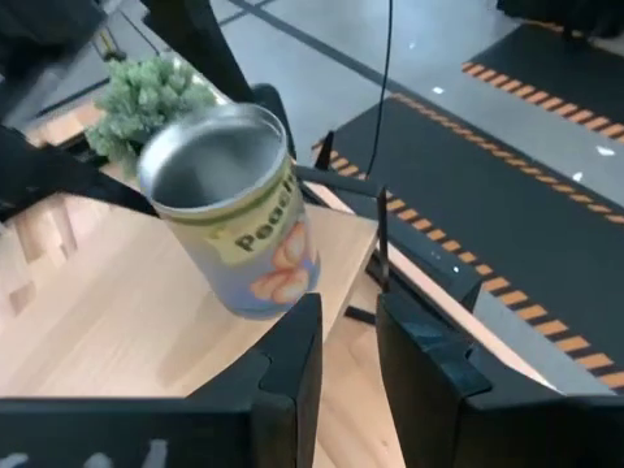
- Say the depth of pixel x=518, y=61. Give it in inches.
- 75.7 inches
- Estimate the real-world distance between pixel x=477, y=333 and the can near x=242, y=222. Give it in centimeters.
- 26.3 centimeters
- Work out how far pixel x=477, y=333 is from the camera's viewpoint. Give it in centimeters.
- 35.4 centimeters
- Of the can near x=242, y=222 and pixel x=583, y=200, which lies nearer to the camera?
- The can near x=242, y=222
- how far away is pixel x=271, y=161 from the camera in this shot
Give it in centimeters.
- 17.8 centimeters
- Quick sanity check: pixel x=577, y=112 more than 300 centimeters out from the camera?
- Nope
